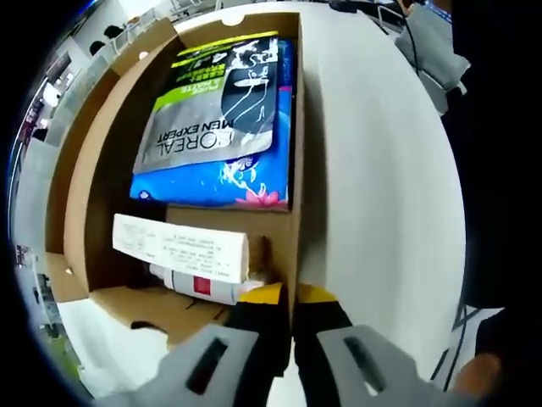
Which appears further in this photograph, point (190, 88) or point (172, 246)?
point (190, 88)

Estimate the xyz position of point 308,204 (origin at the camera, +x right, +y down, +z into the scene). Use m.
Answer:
(0.023, -0.001, 0.158)

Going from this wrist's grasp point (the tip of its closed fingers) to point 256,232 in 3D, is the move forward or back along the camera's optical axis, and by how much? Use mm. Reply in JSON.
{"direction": "forward", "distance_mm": 26}

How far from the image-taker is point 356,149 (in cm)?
16.8

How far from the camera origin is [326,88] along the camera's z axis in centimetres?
18.5

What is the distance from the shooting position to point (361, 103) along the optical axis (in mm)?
180

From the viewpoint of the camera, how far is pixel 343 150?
16.8 centimetres

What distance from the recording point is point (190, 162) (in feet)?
0.334

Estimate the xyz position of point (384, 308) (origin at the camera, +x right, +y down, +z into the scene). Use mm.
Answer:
(102, 103, 137)

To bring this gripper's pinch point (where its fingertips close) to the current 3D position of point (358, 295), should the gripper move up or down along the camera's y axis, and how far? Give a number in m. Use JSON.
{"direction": "down", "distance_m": 0.034}

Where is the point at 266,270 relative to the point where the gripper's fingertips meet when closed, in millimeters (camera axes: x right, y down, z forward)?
(-11, 1, 13)

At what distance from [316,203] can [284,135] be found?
2.89 inches

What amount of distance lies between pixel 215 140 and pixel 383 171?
0.159 metres

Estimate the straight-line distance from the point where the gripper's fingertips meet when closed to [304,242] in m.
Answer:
0.039

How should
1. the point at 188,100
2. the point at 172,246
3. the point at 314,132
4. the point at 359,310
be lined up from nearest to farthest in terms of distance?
the point at 172,246
the point at 188,100
the point at 359,310
the point at 314,132

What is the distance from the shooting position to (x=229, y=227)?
0.497ft

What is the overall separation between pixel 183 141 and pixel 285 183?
0.077m

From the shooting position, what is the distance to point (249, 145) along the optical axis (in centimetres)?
9.8

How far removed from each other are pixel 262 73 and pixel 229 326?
163mm

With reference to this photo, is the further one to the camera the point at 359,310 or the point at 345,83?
the point at 345,83

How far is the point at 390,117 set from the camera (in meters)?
0.177

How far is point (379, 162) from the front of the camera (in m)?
0.165

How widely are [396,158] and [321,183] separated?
3.83 inches

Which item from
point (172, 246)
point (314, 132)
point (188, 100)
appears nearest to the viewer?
point (172, 246)

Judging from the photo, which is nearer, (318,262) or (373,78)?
(318,262)

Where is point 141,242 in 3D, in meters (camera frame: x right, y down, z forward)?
(-0.093, 0.024, 0.088)

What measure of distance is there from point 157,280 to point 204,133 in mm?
138
